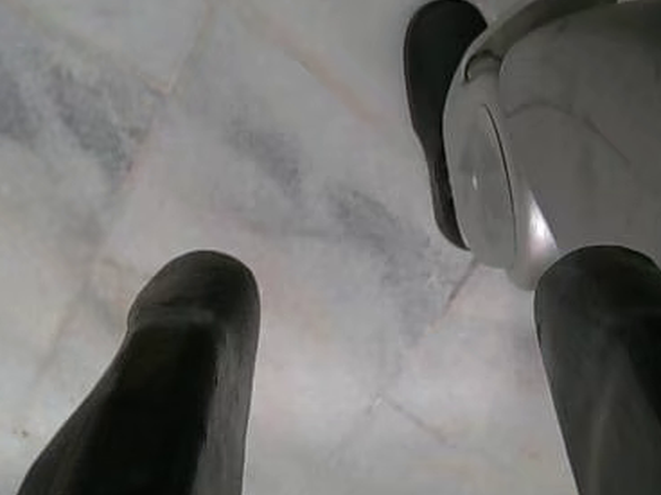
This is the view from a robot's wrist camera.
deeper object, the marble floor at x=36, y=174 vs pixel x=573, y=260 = marble floor at x=36, y=174
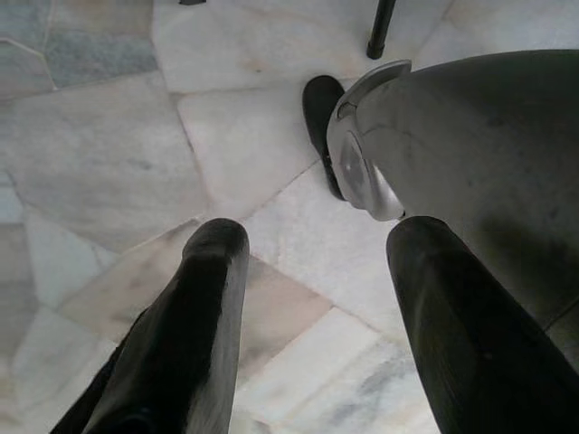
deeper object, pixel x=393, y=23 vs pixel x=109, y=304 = pixel x=109, y=304
